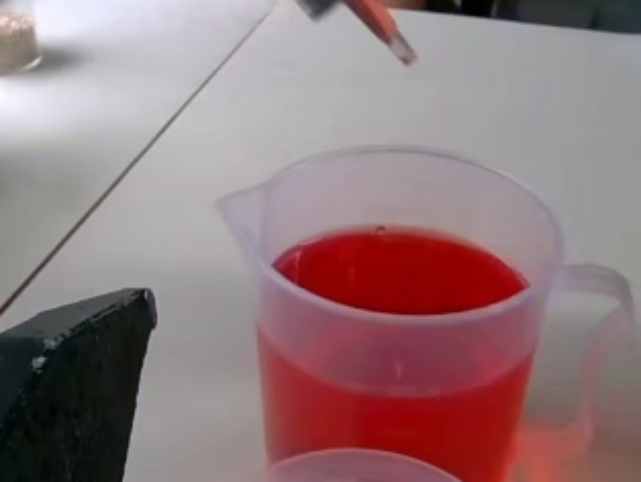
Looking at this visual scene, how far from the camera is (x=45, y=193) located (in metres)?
0.436

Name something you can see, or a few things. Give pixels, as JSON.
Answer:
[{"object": "handled cup", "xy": [397, 317]}]

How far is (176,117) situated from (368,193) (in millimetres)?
276

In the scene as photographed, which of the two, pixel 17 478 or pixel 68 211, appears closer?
pixel 17 478

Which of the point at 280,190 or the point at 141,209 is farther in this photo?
the point at 141,209

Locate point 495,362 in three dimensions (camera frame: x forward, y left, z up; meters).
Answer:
(0.215, -0.047, -0.033)

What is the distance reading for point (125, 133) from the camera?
0.498 m

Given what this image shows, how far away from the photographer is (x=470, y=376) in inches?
8.31

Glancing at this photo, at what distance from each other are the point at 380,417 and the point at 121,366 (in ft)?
0.413

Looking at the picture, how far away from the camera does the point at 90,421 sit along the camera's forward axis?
81 mm

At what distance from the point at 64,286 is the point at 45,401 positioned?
31.2cm

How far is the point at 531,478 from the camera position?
0.281 metres

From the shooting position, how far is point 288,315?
8.22 inches

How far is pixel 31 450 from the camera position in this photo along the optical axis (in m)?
0.068

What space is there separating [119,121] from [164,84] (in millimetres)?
60

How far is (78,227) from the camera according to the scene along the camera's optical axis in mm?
412

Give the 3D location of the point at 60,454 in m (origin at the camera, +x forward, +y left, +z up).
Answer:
(0.073, 0.023, -0.019)

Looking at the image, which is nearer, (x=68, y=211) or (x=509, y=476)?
(x=509, y=476)
